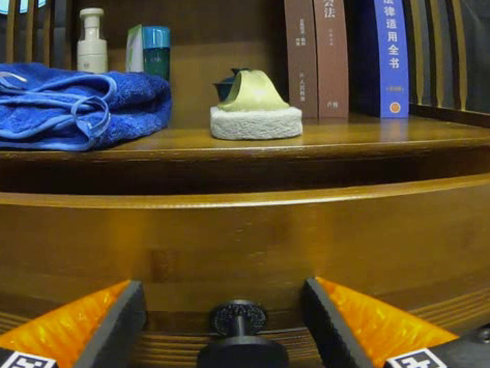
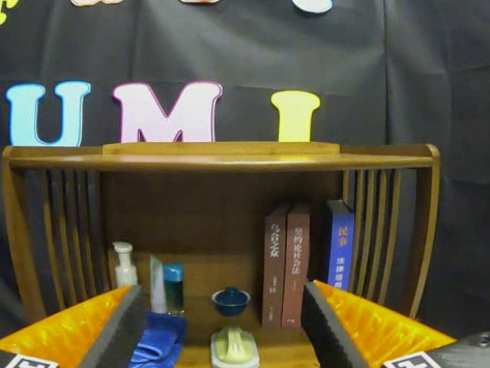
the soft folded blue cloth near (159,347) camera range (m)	0.442
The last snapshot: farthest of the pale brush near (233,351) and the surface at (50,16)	surface at (50,16)
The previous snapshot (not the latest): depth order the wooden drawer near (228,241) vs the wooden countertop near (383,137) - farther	wooden countertop
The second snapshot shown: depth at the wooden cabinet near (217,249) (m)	0.725
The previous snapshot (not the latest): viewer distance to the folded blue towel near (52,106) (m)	0.211
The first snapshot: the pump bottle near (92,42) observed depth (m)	0.386
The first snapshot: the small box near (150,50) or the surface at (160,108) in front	surface at (160,108)
